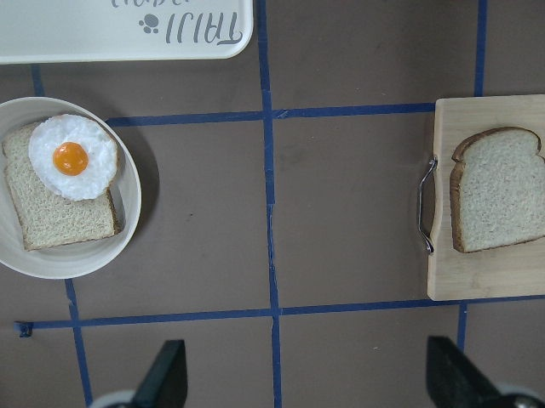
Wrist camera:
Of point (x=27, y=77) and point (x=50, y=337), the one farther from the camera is point (x=50, y=337).
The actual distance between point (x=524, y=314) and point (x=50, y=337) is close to 592 mm.
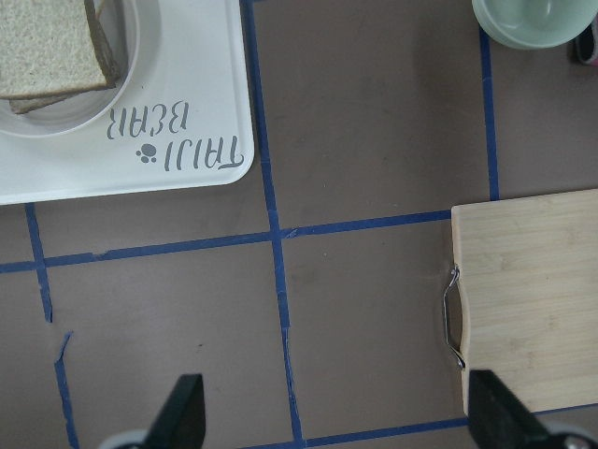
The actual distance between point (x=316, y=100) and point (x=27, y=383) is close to 423 mm.
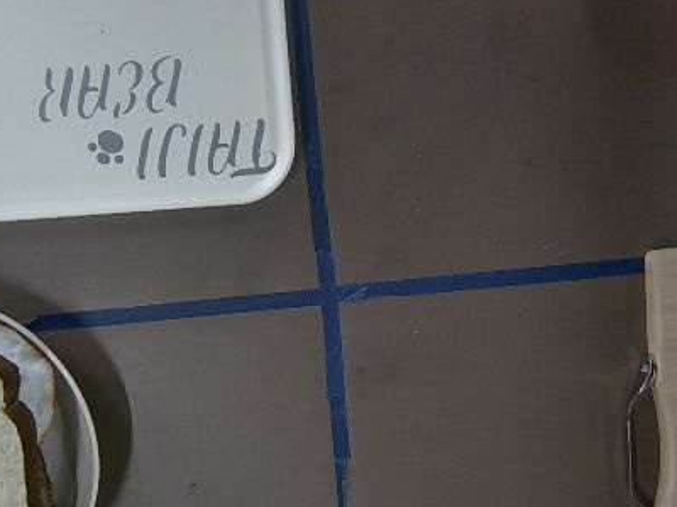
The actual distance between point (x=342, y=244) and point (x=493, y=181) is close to 95 mm.
